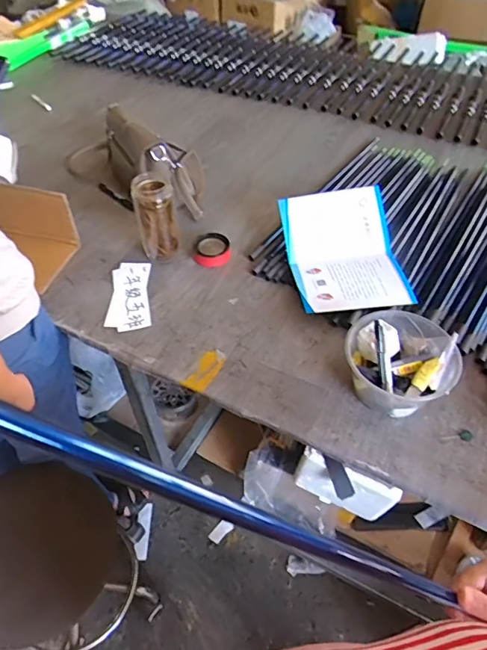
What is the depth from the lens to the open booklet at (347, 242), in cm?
92.4
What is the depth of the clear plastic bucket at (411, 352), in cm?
73.7
